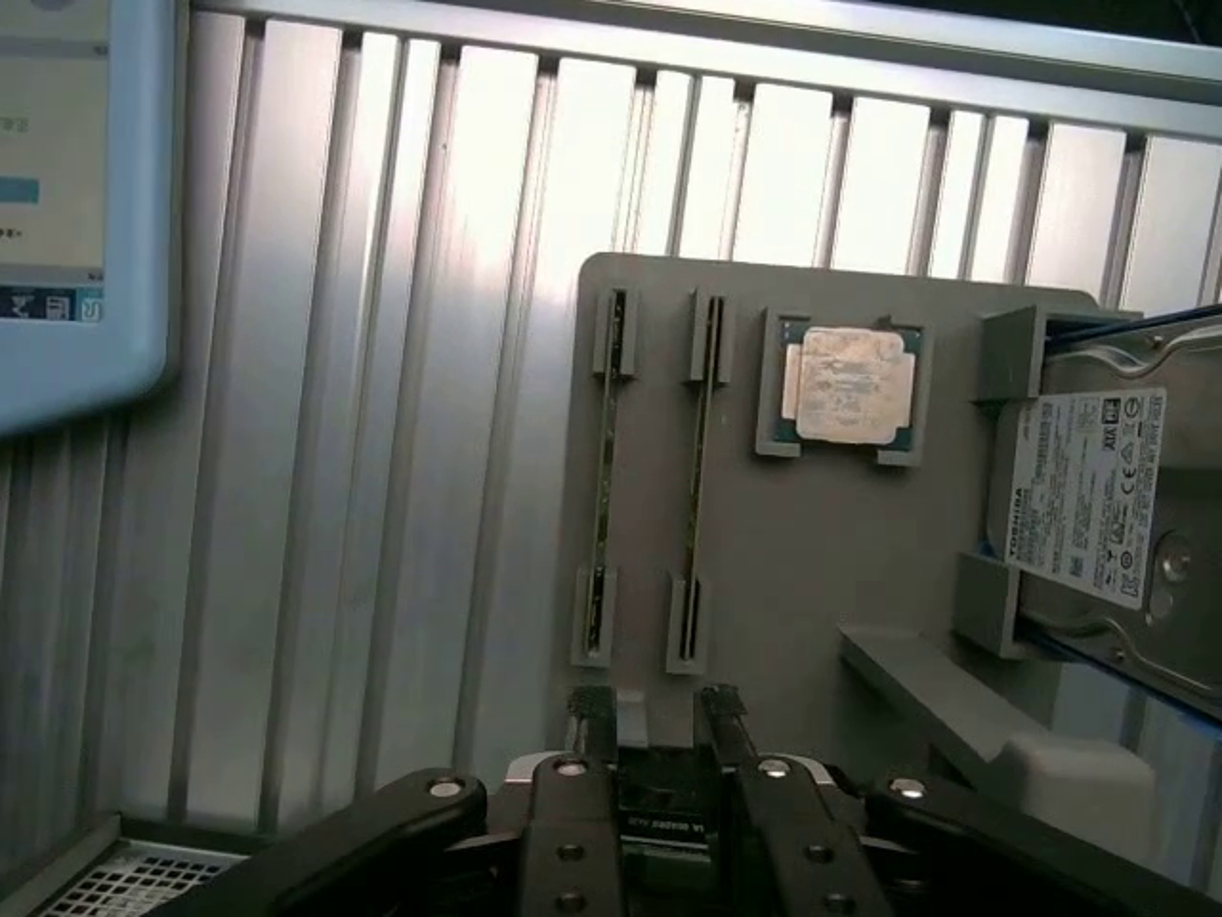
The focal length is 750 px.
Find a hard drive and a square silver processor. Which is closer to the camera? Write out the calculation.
Hard drive: pixel (1110, 497), depth ~ 22.0 cm
Square silver processor: pixel (850, 383), depth ~ 28.4 cm
Depths: 22.0 < 28.4
Closer to the camera: hard drive
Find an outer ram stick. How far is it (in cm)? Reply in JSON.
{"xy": [602, 478], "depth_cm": 29.5}
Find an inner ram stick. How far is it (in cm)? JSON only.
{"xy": [697, 478], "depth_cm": 29.3}
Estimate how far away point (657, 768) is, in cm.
25.7
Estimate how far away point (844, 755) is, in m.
0.303
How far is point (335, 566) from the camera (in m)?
0.308
